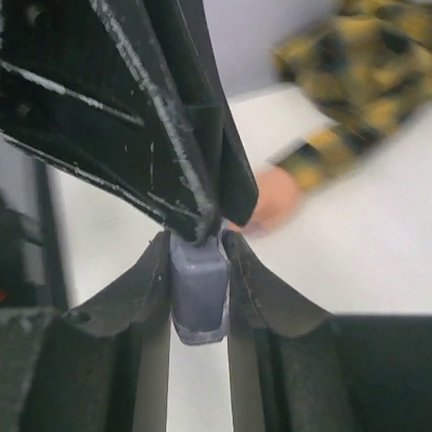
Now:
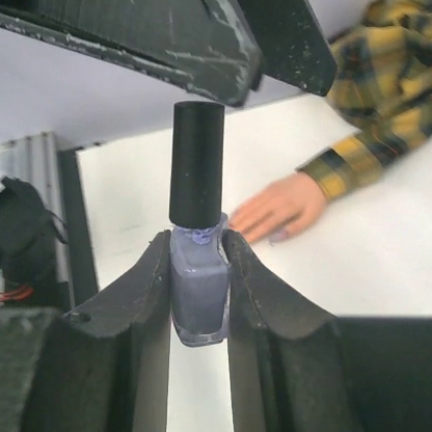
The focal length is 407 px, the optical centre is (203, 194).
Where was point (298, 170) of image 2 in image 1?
[274, 165]
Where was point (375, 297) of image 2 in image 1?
[350, 290]
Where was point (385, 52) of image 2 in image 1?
[359, 43]
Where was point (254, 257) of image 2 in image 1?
on the gripper
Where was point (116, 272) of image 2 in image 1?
[89, 272]
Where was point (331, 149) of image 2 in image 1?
[307, 143]
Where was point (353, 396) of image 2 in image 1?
on the gripper
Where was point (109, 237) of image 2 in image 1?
[82, 236]
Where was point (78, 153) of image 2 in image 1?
hidden
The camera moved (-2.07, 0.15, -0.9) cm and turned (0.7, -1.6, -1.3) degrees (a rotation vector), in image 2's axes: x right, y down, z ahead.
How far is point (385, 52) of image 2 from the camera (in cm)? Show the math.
In image 1: (359, 43)
Lens distortion: small
With the camera's turn undone = (359, 43) rotated by (-0.7, 1.6, 1.3) degrees = (375, 51)
Parallax in x = 375 - 385 = -10 px
Pixels from centre = 375 - 203 = 172 px
Depth = (focal length * move right - pixels from centre * move ahead) / parallax = (407 * (-2.07) - 172 * (-0.9)) / (-10) = (-842.49 - (-154.8)) / (-10) = -687.69 / (-10) = 68.8 cm
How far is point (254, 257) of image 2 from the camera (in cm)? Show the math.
In image 1: it moves with the camera, so can't triangulate
Depth by eye ≈ 11.4 cm
